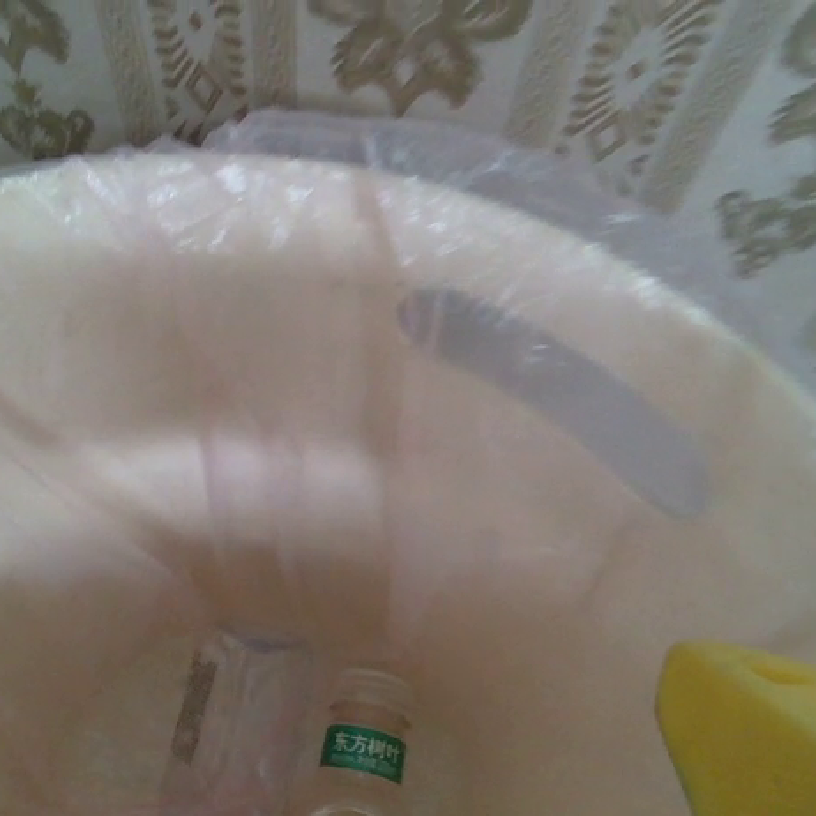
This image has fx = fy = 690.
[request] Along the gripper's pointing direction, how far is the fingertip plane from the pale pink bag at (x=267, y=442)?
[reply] 14.3 centimetres
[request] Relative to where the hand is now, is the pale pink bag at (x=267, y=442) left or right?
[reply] Left
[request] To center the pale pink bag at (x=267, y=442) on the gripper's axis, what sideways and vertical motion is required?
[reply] 1.6 centimetres to the left and 3.8 centimetres down
